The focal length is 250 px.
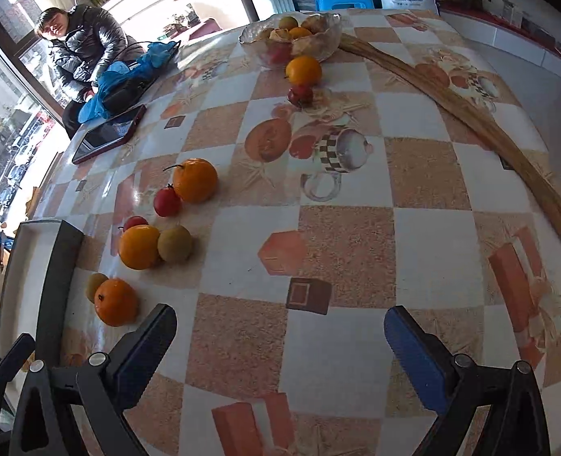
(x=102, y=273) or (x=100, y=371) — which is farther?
(x=102, y=273)

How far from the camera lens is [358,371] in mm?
118

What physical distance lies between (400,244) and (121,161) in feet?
1.022

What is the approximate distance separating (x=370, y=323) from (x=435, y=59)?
30.7 cm

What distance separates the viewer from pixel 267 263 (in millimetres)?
158

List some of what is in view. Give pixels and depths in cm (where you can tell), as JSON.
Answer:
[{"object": "red fruit", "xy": [301, 94], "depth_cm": 19.9}, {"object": "long wooden strip", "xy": [479, 127], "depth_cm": 15.0}, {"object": "tray wall", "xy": [61, 265]}]

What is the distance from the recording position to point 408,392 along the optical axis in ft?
0.343

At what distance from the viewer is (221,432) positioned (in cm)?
11.6

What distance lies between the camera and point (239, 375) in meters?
0.132

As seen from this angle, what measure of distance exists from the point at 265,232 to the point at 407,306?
0.102 metres

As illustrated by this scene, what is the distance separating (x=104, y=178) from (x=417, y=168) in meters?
0.336

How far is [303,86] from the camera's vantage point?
20.0cm

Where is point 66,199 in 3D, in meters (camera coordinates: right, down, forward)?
(-0.323, -0.046, 0.274)

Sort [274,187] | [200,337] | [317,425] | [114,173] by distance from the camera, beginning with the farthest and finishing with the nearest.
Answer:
[114,173]
[274,187]
[200,337]
[317,425]

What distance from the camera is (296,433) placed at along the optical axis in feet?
0.357

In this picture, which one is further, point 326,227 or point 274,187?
point 274,187

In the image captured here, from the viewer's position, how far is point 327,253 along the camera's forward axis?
0.151m

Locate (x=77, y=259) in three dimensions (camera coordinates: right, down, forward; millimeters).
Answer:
(-228, 33, 211)
